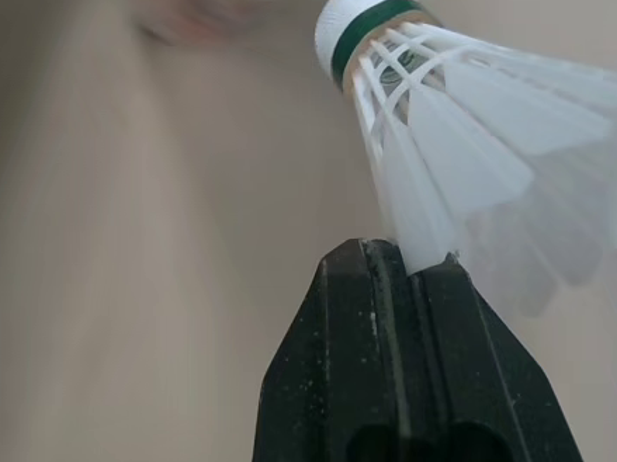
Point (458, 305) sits 6.9 cm from the camera.
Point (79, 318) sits 20.0 cm from the camera.
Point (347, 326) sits 6.7 cm from the camera.
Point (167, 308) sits 21.5 cm from the camera.
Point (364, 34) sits 11.5 cm from the camera.
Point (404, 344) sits 6.6 cm from the camera.
